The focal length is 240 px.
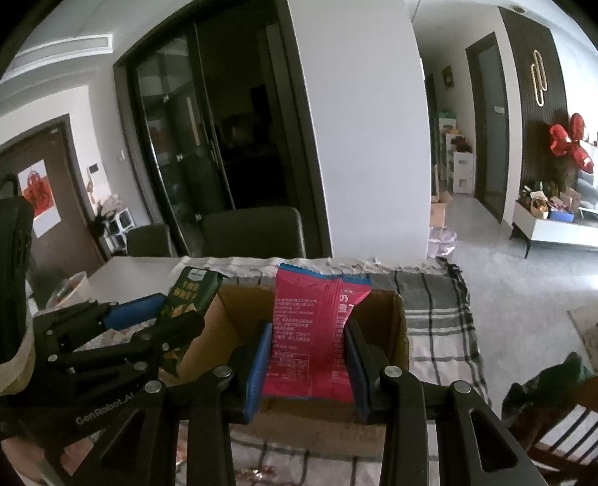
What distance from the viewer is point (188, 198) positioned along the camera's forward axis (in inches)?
69.33

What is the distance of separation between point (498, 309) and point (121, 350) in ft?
5.525

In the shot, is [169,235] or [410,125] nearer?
[169,235]

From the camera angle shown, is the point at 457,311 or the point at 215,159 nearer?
the point at 457,311

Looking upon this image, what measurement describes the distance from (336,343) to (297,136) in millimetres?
1370

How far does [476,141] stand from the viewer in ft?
7.381

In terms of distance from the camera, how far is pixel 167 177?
170.9cm

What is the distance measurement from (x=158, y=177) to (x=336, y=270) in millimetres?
1826

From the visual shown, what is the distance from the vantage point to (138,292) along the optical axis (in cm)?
63.0

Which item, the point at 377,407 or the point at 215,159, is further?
the point at 215,159

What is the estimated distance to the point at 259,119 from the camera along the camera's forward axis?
4.530ft

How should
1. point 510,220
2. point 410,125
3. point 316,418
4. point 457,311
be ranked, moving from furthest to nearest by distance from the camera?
point 510,220
point 410,125
point 457,311
point 316,418

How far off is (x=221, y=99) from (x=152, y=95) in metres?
0.673

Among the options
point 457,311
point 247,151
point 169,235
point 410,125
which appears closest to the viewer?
point 457,311

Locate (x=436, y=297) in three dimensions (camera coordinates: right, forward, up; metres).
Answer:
(0.261, 0.394, -0.100)

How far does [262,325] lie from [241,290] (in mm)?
187

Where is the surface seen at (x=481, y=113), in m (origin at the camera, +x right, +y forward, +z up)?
(2.263, 2.034, 1.716)

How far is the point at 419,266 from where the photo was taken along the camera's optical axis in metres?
0.482

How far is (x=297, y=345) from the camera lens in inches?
4.37

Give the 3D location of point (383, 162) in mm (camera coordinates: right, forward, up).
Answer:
(429, 1125, 420)

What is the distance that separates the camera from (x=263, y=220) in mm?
691

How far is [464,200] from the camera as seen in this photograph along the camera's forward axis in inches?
99.38

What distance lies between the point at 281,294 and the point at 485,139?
3412 millimetres
